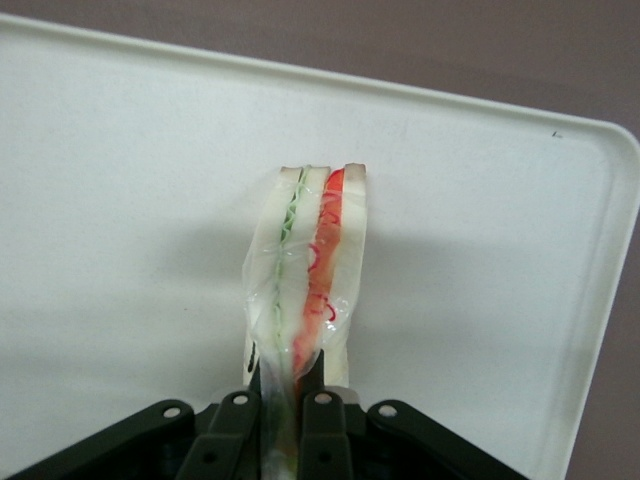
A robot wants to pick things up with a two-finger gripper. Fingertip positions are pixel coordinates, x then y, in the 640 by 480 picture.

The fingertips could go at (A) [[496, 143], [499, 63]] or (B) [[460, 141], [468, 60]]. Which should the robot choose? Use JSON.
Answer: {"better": "B", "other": "slips"}

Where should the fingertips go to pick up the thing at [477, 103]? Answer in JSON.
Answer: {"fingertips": [[456, 124], [466, 76]]}

